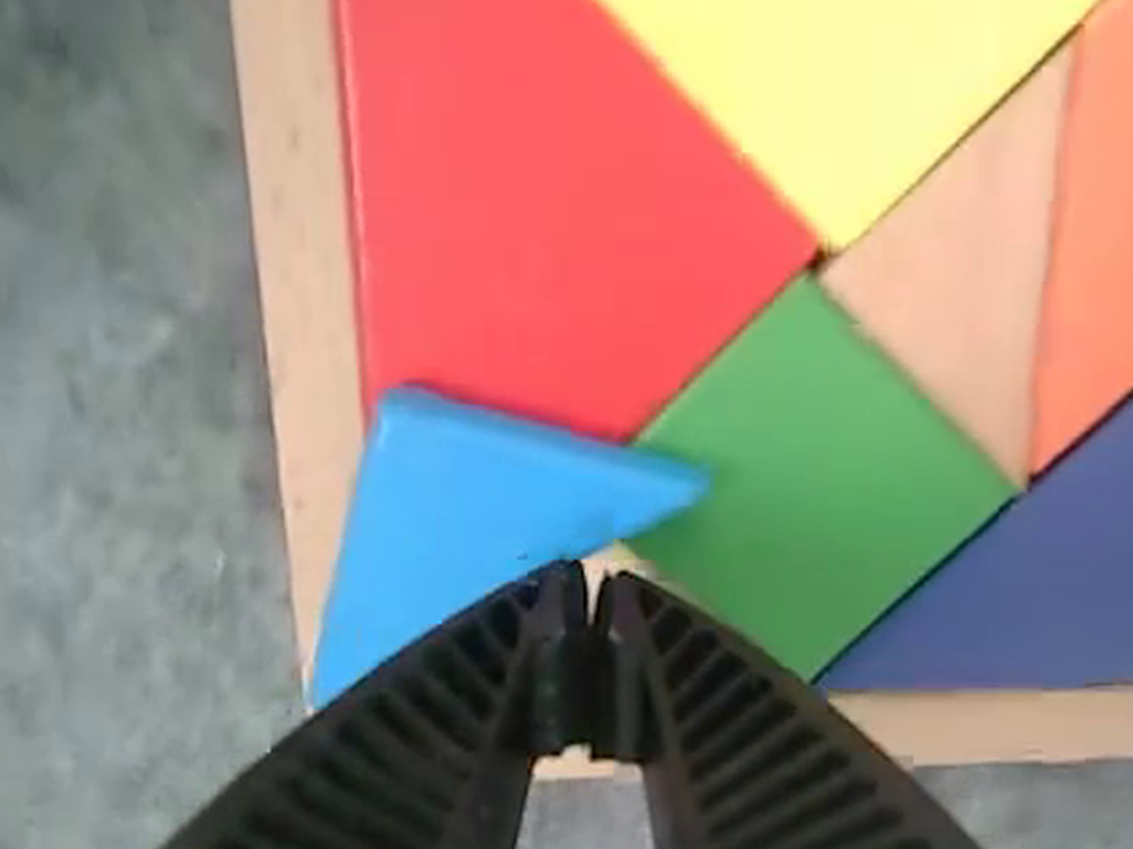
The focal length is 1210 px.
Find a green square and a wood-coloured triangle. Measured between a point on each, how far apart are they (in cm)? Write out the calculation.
Green square: pixel (820, 464), depth ~ 13.9 cm
Wood-coloured triangle: pixel (952, 277), depth ~ 13.6 cm
Difference in the image plane ~ 2.5 cm
Depth difference = 13.9 - 13.6 = 0.3 cm
Total distance = sqrt(difference in the image plane**2 + depth difference**2) = sqrt(2.5**2 + 0.3**2) = 2.5 cm
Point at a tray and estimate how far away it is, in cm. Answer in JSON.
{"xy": [269, 170], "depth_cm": 12.8}
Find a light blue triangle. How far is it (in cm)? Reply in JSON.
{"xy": [454, 528], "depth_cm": 13.8}
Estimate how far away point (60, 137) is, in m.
0.136
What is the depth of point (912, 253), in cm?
13.5
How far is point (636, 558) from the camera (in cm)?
14.5
